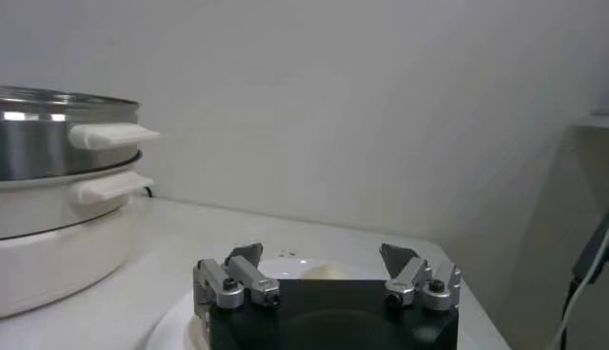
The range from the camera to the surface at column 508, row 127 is 58.0 centimeters.
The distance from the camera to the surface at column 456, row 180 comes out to 61.6 centimeters.
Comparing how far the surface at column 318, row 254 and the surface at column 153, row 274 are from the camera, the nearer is the surface at column 153, row 274.
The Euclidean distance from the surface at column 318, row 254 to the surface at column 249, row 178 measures 23.5 centimeters.
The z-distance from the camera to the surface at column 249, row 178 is 67.1 centimeters.
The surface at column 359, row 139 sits 62.1 centimeters from the camera.
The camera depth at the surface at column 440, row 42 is 56.2 centimeters.
